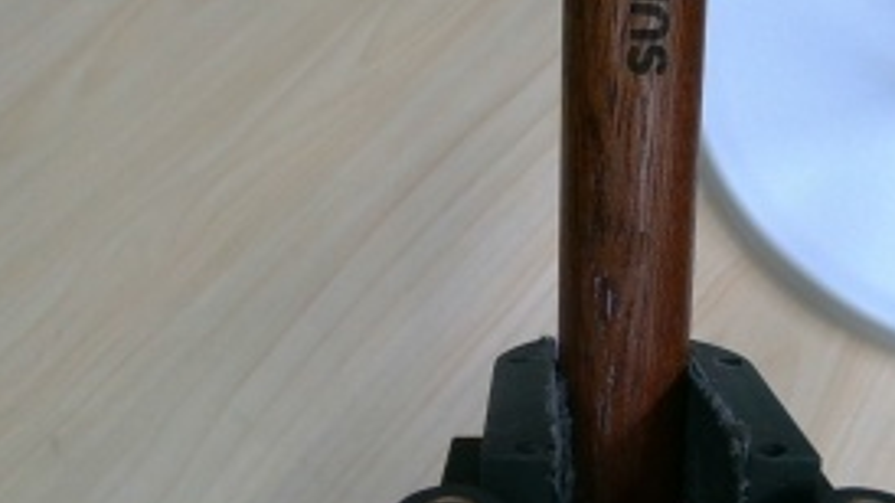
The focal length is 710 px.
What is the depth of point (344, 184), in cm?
23.7
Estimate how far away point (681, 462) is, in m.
0.096
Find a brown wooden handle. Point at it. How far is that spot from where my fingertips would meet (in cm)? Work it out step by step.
Where the fingertips would meet: at (615, 403), depth ≈ 11.4 cm
Brown wooden handle: at (635, 4), depth ≈ 8.3 cm
Forward = object depth - fingertip depth = 8.3 - 11.4 = -3.1 cm
Right of the fingertips ≈ 0.0 cm
Down from the fingertips ≈ -4.9 cm
Total distance = √(forward² + right² + down²) = √((-3.1)² + 0.0² + (-4.9)²) = 5.8 cm
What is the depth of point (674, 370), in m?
0.093
